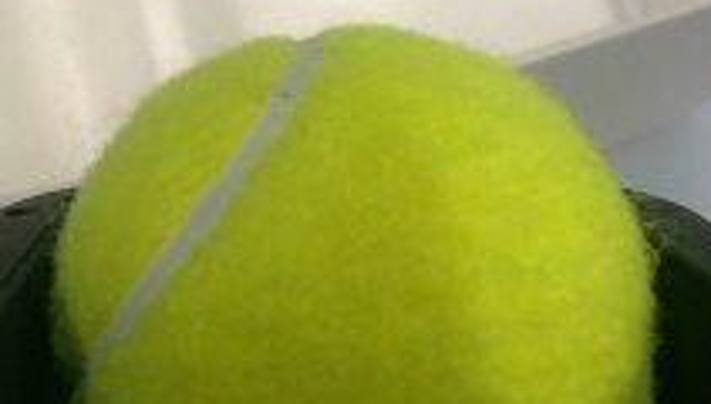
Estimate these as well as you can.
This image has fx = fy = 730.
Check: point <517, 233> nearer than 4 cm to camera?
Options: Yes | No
No
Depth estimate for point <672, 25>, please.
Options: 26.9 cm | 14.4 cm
14.4 cm
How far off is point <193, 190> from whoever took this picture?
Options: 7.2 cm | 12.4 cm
7.2 cm
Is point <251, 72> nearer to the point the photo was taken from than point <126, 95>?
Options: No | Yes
Yes
